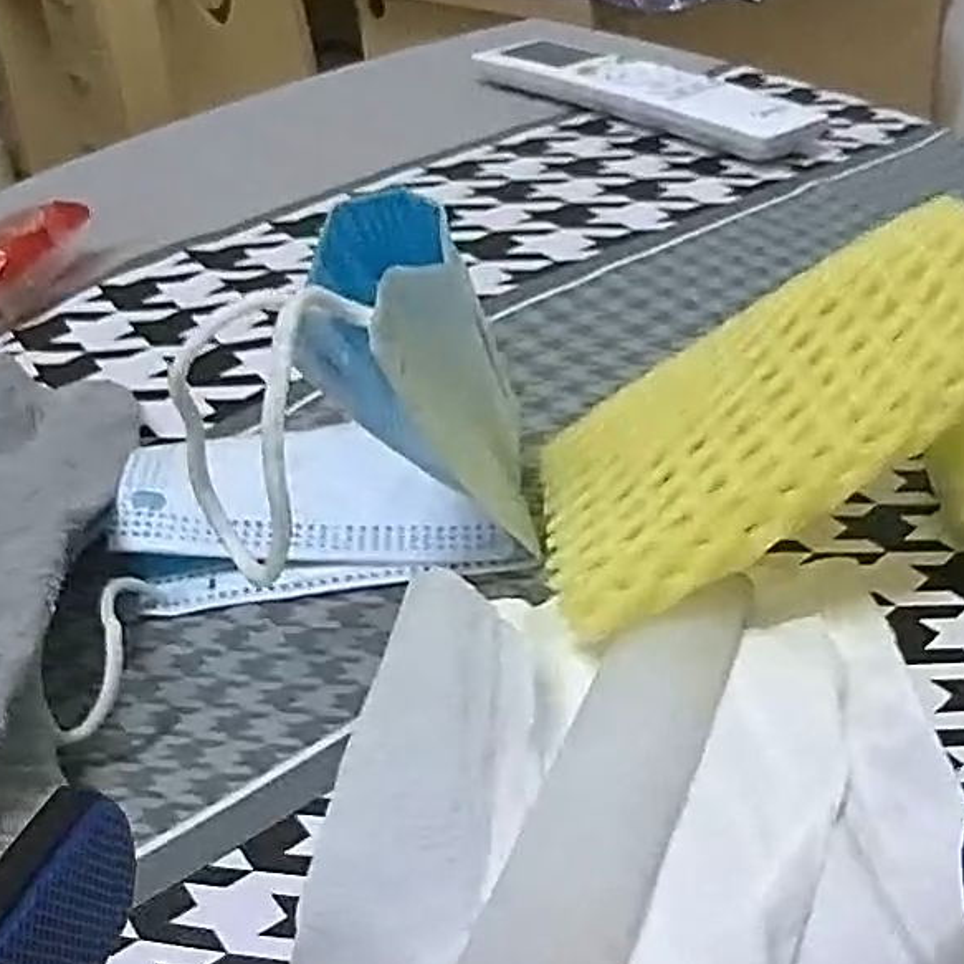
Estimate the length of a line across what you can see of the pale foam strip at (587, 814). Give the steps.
True span ≈ 2.4 cm
Edge pixels: (540, 792), (667, 852)
Apparent span = sqrt((667 - 540)^2 + (852 - 792)^2) = 140 px
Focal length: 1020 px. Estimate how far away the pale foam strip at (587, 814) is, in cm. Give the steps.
Depth = focal length * true span / apparent span = 1020 * 2.4 / 140 = 17.5 cm
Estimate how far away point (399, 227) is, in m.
0.167
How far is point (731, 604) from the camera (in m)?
0.201
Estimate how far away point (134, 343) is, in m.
0.314
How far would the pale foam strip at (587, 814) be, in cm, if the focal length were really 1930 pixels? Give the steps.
Depth = focal length * true span / apparent span = 1930 * 2.4 / 140 = 33.1 cm
